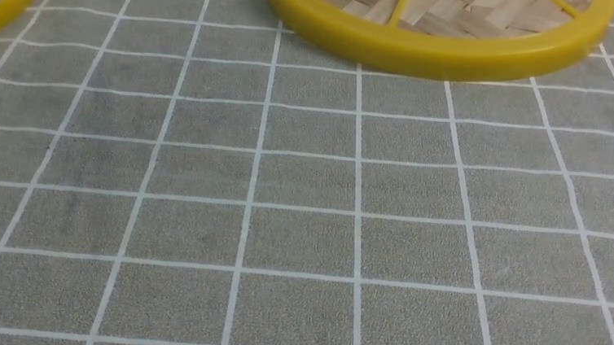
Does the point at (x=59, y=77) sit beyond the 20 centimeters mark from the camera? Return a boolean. True
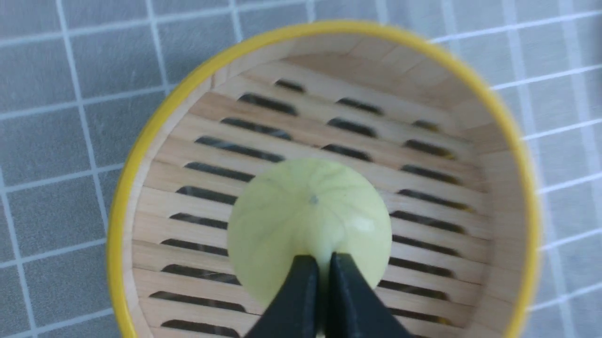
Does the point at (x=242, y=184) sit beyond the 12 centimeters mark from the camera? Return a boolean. True
